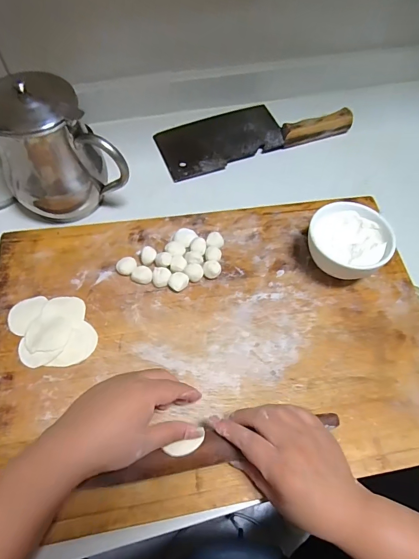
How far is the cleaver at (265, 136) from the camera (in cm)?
59.4
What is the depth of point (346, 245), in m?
0.424
